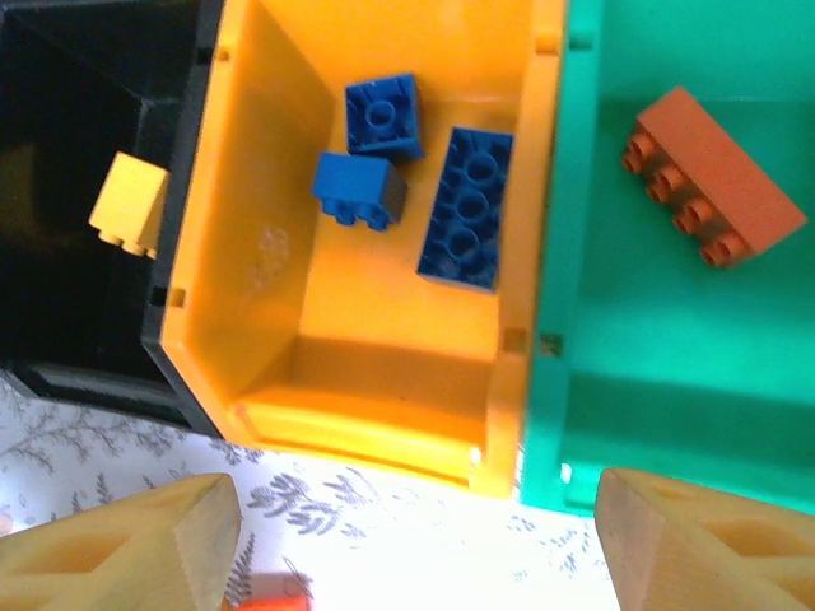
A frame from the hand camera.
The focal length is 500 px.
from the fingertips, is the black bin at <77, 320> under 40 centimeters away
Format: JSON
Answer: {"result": true}
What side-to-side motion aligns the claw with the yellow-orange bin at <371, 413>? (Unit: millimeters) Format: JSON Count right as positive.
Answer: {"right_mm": -16}
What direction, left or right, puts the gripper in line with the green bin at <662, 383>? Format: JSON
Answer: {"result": "right"}
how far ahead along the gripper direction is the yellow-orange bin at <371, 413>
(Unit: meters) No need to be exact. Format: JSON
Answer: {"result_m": 0.09}
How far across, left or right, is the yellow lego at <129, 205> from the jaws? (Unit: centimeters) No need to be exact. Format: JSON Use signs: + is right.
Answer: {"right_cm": -13}
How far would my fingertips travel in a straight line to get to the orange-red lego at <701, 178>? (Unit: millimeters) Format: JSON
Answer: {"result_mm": 149}
